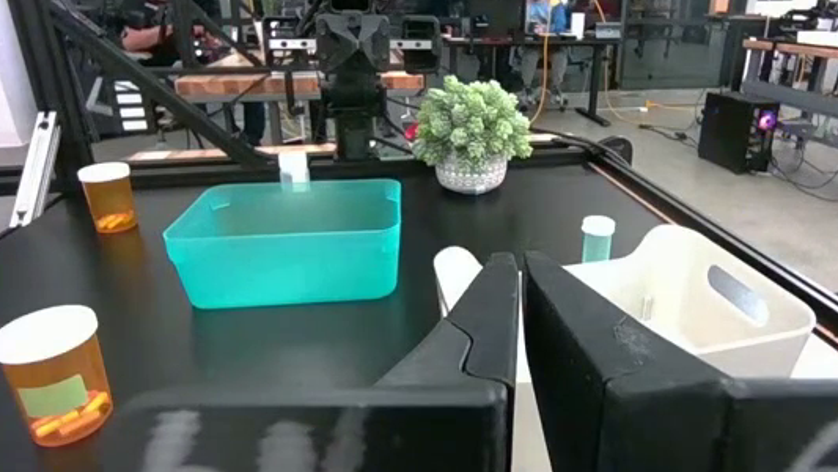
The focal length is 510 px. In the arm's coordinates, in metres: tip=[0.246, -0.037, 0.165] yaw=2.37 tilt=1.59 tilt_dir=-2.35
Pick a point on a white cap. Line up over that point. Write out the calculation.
White cap: pixel (52, 329)
Where the gripper would land: below the picture
Offset right in the picture ≈ -0.246 m
Offset up in the picture ≈ 0.144 m
Picture right, in the arm's axes = (cos(yaw), sin(yaw)) = (cos(2.37), sin(2.37)) = (-0.717, 0.697)
Picture up, in the arm's axes = (-sin(yaw), cos(yaw)) = (-0.697, -0.717)
Move = offset right * picture right + offset up * picture up = -0.246 * (-0.717, 0.697) + 0.144 * (-0.697, -0.717) = (0.076, -0.275) m
Goal = tip + move = (0.246, -0.037) + (0.076, -0.275) = (0.322, -0.312) m
Distance to move = sqrt(0.076^2 + (-0.275)^2) = 0.285 m
Lined up already (within 0.02 m)? 0.285 >= 0.02, so no
